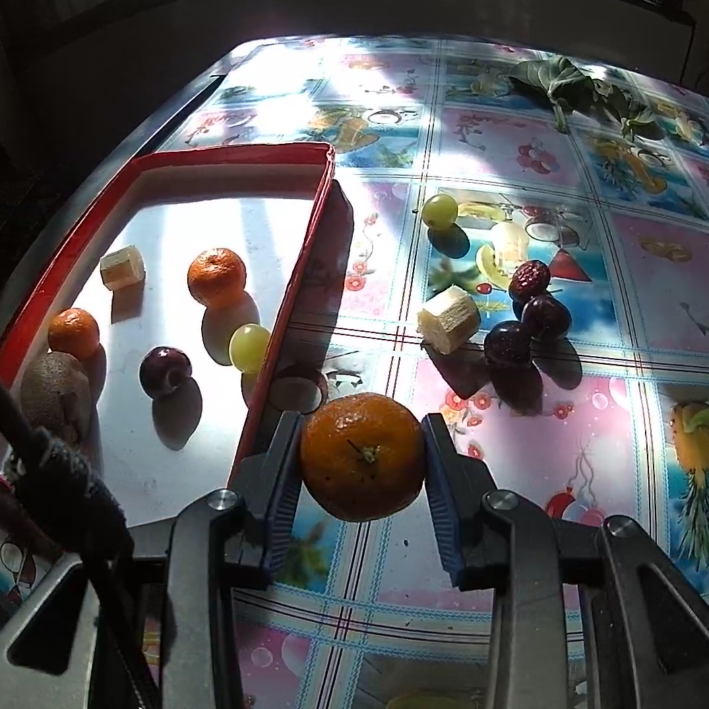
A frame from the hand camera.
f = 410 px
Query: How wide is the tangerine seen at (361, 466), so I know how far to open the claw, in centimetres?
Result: 3 centimetres
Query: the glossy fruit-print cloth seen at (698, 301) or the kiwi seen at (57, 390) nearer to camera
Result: The kiwi
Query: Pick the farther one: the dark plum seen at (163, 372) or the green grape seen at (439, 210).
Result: The green grape
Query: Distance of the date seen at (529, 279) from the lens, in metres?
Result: 0.22 metres
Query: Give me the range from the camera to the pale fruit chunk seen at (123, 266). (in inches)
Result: 9 inches
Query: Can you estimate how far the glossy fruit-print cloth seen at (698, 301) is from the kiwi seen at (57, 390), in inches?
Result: 16 inches
